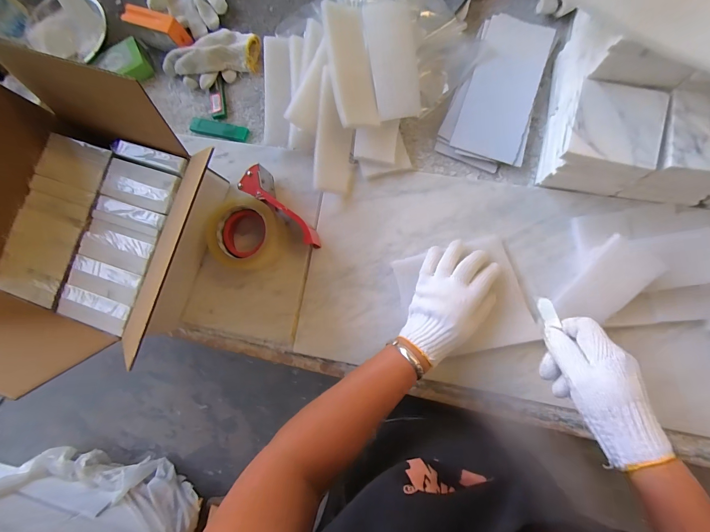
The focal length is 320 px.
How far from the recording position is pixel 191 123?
0.539m

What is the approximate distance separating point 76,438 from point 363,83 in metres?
1.621

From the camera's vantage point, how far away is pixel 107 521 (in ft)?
3.289

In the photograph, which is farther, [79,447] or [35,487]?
[79,447]

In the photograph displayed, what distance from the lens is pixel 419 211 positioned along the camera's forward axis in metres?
0.485

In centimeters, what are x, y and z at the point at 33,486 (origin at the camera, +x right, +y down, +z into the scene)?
(-105.3, 72.1, 104.0)

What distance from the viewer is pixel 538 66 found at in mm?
479

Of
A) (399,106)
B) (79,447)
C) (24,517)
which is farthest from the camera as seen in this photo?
(79,447)

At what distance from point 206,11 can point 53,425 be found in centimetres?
152.6

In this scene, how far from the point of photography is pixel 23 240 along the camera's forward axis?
412 millimetres

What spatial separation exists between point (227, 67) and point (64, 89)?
0.237 m

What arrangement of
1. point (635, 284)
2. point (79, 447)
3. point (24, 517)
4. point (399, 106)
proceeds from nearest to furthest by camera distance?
point (635, 284) < point (399, 106) < point (24, 517) < point (79, 447)

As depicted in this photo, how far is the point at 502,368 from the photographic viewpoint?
1.470 feet

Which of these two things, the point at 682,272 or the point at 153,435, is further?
the point at 153,435

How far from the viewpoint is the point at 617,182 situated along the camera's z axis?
417mm

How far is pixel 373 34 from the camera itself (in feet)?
1.512

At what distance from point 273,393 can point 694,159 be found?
4.427 feet

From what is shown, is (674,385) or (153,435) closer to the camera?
(674,385)

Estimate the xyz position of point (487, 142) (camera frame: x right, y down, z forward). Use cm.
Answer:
(20.0, -18.7, 47.9)

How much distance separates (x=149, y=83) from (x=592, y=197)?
74.0 centimetres

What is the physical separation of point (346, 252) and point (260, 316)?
168 mm

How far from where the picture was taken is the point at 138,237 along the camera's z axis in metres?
0.416

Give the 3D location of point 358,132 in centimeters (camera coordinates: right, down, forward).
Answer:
(0.6, -20.0, 47.5)
